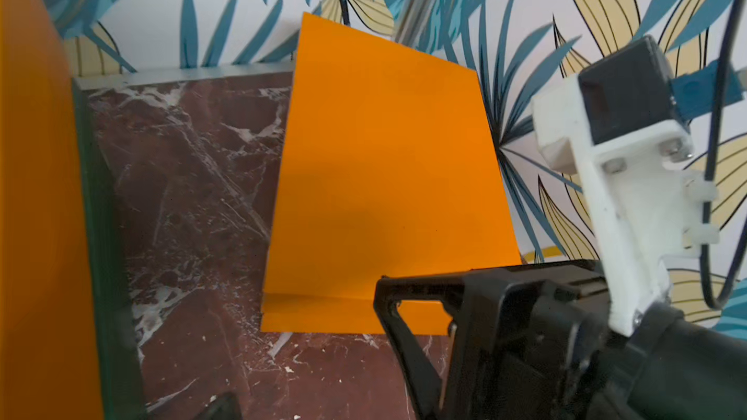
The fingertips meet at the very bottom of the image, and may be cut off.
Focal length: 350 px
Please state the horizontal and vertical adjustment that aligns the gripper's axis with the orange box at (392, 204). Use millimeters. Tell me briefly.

The gripper should go 21 mm left and 66 mm down.

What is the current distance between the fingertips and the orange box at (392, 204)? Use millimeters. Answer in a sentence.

The Euclidean distance from the gripper fingertips to the orange box at (392, 204) is 256 mm.

